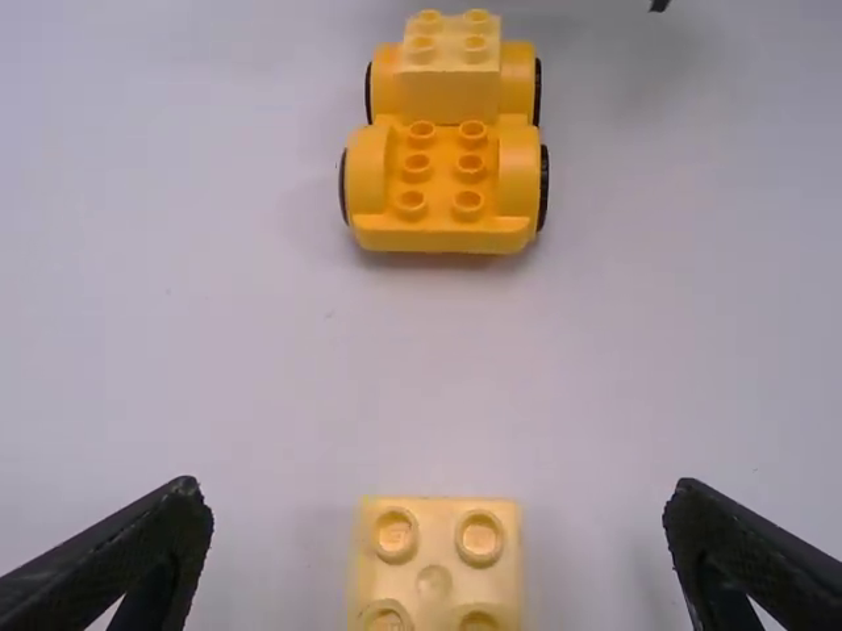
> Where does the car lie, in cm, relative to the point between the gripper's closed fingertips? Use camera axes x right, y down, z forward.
(0.4, -6.2, 5.0)
